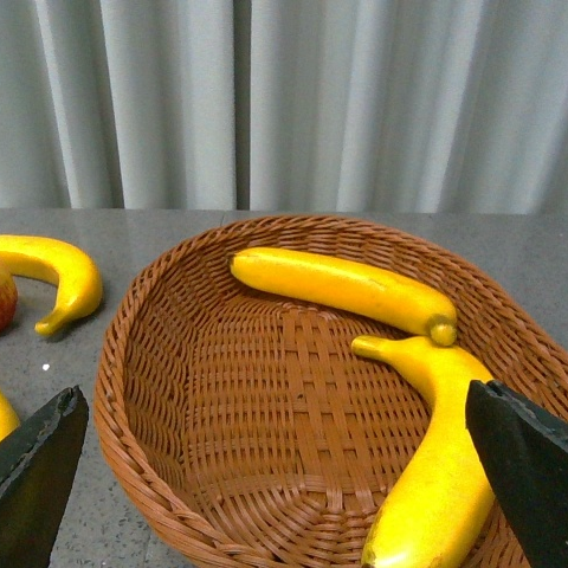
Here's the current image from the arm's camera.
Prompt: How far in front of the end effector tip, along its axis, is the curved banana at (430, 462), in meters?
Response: The curved banana at (430, 462) is 0.078 m ahead.

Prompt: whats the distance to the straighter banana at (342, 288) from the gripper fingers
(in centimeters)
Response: The gap is 28.4 cm.

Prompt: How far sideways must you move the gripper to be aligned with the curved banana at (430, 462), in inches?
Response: 3.6 in to the right, more or less.

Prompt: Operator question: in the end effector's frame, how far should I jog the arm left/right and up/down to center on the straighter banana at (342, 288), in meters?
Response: You'd move 0.084 m to the right and 0.115 m down.

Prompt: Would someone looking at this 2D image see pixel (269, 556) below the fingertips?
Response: Yes.

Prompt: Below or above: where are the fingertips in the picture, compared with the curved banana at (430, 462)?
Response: In the picture, the fingertips are above the curved banana at (430, 462).

